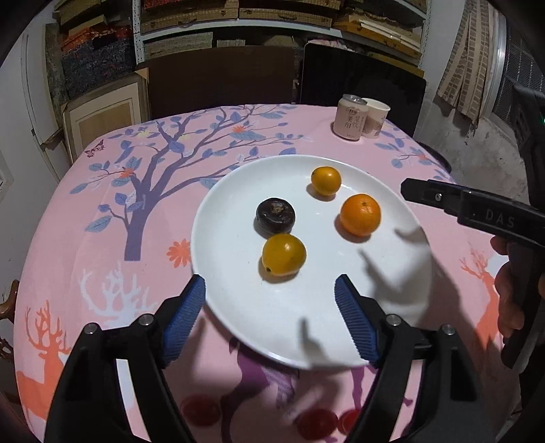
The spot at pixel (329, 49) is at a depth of 81.3 centimeters.
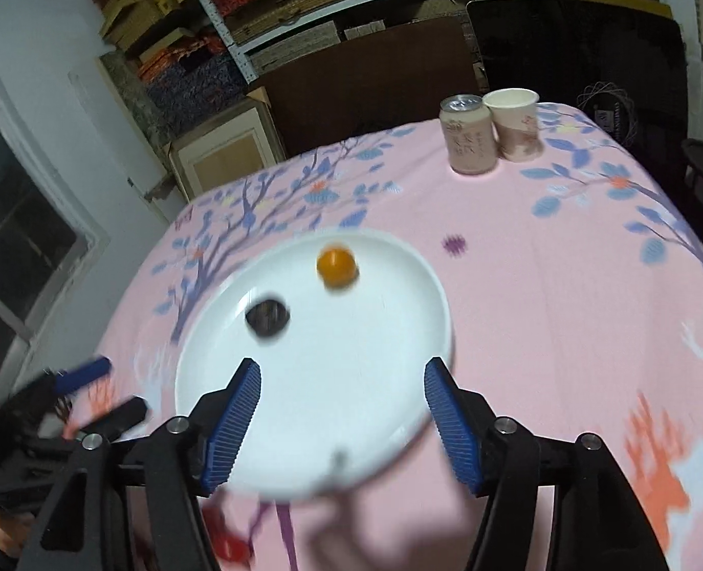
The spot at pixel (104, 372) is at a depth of 19.5 centimeters.
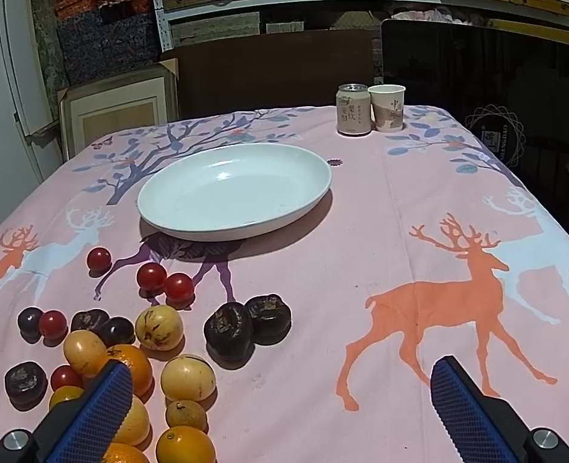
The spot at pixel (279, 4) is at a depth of 134.1 centimeters.
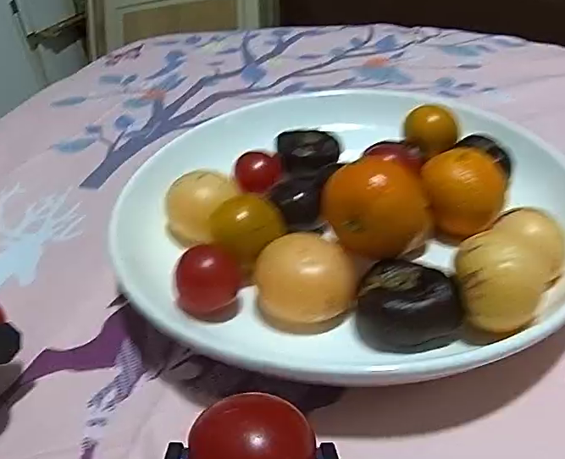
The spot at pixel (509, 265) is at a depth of 19.0 centimeters.
